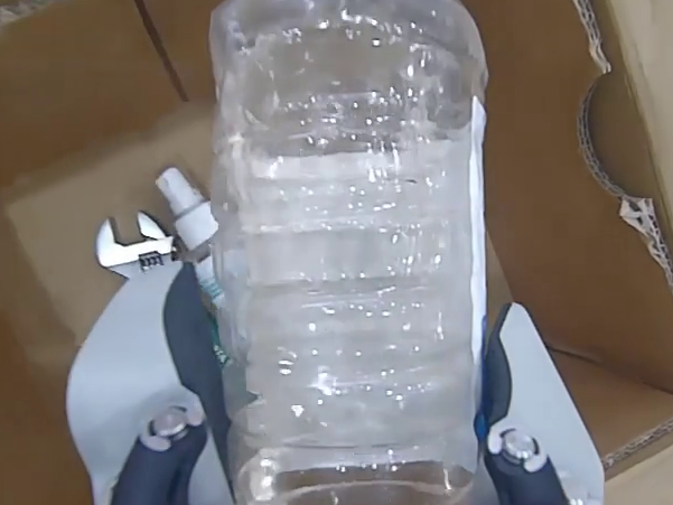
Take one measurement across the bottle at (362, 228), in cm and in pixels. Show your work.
Actual size: about 5.2 cm
Edges: (219, 230), (482, 227)
Size in pixels = sqrt((482 - 219)^2 + (230 - 227)^2) = 263 px
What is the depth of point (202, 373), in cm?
10.4
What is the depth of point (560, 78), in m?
0.214
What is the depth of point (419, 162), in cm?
10.0
